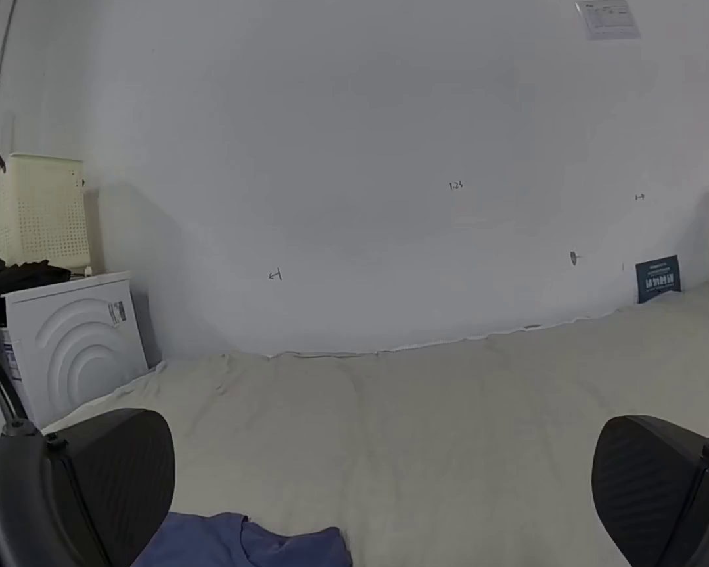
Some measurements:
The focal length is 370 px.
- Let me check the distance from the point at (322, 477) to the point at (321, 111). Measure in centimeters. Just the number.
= 78.8
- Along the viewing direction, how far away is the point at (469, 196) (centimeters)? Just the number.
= 83.9
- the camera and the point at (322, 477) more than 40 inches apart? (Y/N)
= N.
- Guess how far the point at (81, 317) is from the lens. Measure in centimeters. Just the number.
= 85.9
